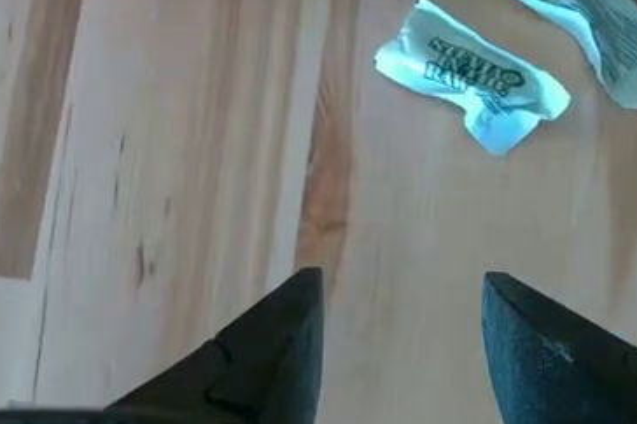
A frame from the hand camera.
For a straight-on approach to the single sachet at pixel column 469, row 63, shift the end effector 2 cm right and 4 cm up.
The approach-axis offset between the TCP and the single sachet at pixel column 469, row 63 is 9 cm.
